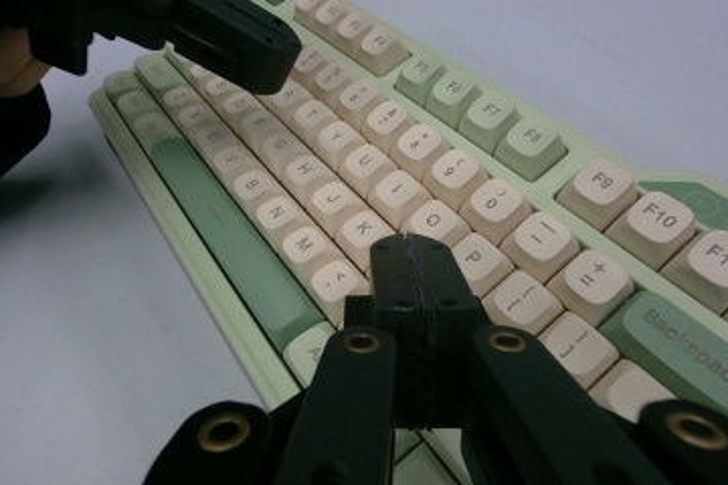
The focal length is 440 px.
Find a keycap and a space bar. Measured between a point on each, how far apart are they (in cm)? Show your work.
Keycap: pixel (706, 370), depth ≈ 10.7 cm
Space bar: pixel (284, 308), depth ≈ 13.8 cm
Difference across the image ≈ 11.0 cm
Depth difference = 13.8 - 10.7 = 3.1 cm
Straight-line distance = sqrt(difference across the image^2 + depth difference^2) = sqrt(11.0^2 + 3.1^2) = 11.4 cm
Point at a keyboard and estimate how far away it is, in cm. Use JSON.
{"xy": [625, 259], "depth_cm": 13.2}
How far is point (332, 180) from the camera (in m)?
0.170
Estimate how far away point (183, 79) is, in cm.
22.2
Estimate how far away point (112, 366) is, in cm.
16.7
